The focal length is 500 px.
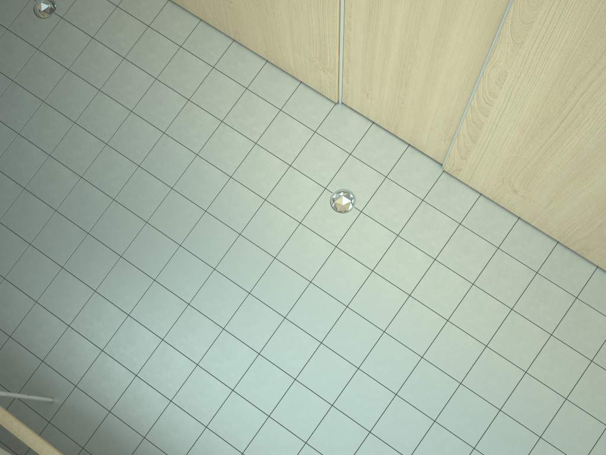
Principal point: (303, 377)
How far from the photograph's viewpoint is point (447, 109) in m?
3.17

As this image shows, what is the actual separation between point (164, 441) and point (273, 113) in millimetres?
2595

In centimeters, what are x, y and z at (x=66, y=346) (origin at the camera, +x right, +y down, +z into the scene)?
(-175, -23, 372)

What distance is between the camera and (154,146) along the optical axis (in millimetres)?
3861

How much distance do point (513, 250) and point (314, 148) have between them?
1651 mm

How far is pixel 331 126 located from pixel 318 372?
1.87 metres

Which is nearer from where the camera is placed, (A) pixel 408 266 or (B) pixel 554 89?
(B) pixel 554 89

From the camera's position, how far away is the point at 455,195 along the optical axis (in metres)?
3.68

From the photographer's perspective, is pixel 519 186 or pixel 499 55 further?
pixel 519 186

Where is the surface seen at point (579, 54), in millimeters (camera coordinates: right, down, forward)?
(1255, -1465, 2280)

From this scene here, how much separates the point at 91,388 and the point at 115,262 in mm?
959

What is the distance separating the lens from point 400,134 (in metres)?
3.69

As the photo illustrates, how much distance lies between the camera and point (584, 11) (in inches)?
82.8

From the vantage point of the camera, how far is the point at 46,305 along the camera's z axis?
3769mm

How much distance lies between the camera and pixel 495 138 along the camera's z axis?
10.1ft

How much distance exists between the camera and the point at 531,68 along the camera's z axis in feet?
8.19

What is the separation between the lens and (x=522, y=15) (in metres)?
2.28

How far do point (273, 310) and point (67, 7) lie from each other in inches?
118

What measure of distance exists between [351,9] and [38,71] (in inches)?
103

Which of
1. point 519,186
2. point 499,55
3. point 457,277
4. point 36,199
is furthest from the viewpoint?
point 36,199

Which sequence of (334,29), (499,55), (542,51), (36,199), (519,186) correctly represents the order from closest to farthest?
(542,51) < (499,55) < (334,29) < (519,186) < (36,199)

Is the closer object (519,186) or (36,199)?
(519,186)

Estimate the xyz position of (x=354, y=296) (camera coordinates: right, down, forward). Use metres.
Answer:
(0.37, -0.59, 3.64)
